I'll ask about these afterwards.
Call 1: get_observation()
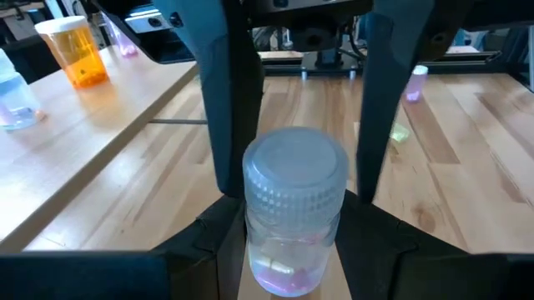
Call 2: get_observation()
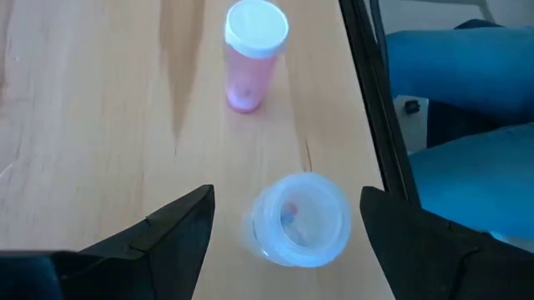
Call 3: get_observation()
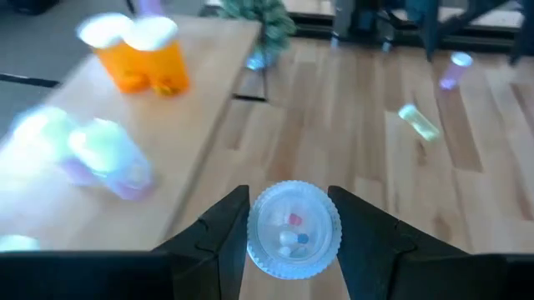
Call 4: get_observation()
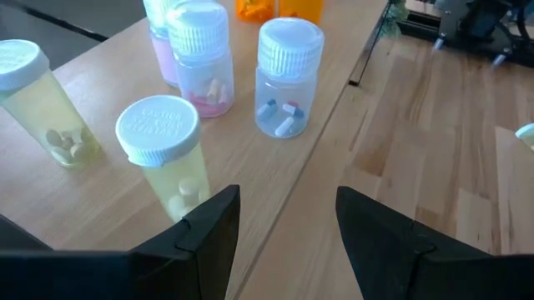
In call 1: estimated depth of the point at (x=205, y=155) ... 42.5 cm
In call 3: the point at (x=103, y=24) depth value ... 25.8 cm
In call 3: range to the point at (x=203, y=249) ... 5.9 cm
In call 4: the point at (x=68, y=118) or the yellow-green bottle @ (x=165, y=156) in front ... The yellow-green bottle @ (x=165, y=156)
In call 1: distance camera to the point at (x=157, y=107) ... 26.0 cm
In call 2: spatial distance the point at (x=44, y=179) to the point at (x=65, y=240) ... 3.3 cm
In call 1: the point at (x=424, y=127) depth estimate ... 42.9 cm
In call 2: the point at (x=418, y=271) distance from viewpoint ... 7.4 cm
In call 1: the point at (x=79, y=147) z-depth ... 20.3 cm
